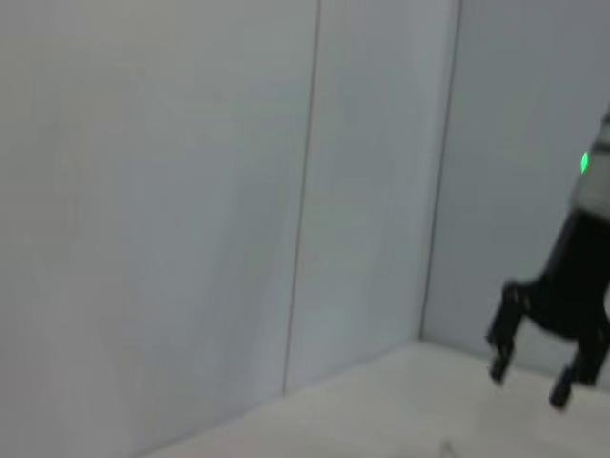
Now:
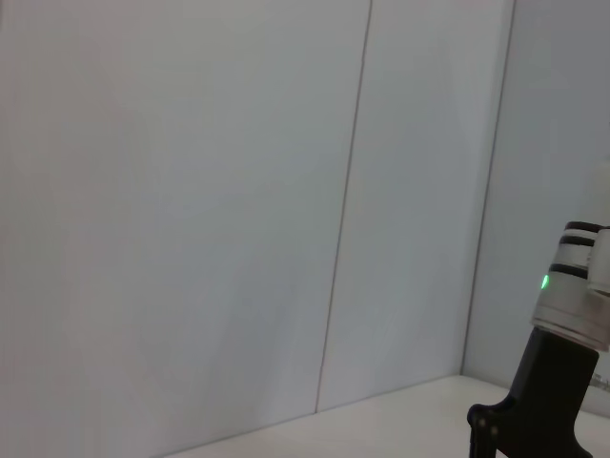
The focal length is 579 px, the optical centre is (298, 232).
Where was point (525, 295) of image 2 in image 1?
[484, 261]
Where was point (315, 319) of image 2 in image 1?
[282, 301]
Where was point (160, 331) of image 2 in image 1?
[126, 330]
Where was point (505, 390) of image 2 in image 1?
[466, 354]
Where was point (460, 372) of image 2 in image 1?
[423, 337]
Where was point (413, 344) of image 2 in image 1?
[377, 316]
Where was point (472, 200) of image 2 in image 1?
[433, 169]
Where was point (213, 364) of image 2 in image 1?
[182, 356]
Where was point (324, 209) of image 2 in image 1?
[288, 191]
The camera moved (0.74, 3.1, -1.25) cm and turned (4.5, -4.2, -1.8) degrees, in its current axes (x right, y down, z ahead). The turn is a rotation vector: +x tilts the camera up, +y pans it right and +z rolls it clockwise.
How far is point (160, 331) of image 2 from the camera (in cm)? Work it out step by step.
In image 1: (126, 330)
Lens distortion: small
Corrected for the turn = (126, 330) rotated by (-4.5, 4.2, 1.8) degrees = (165, 370)
Shift in y = 370 - 331 = 39 px
Pixels from centre = 370 - 232 = 138 px
Depth = (focal length × move down - pixels from centre × move ahead) / shift = (579 × 3.1 - 138 × (-1.25)) / 39 = (1794.9 - (-172.5)) / 39 = 1967.4 / 39 = 50.4 cm
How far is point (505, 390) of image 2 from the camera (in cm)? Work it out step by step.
In image 1: (466, 354)
Lens distortion: small
Corrected for the turn = (466, 354) rotated by (-4.5, 4.2, 1.8) degrees = (512, 412)
Shift in y = 412 - 390 = 22 px
Pixels from centre = 412 - 232 = 180 px
Depth = (focal length × move down - pixels from centre × move ahead) / shift = (579 × 3.1 - 180 × (-1.25)) / 22 = (1794.9 - (-225)) / 22 = 2019.9 / 22 = 91.8 cm
